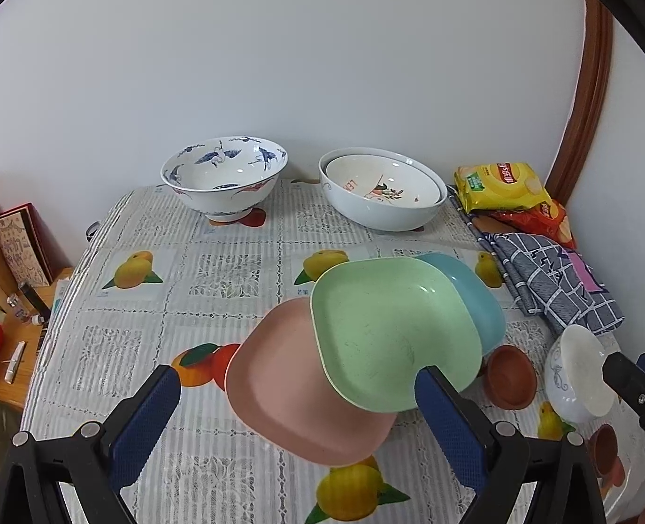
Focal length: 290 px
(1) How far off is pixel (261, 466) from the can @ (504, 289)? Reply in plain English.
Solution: No can in view, so I can't say.
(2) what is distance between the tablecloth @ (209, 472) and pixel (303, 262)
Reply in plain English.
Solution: Best guess: 24.7 centimeters.
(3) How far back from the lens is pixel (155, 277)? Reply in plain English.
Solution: Looks like 30.8 centimeters.
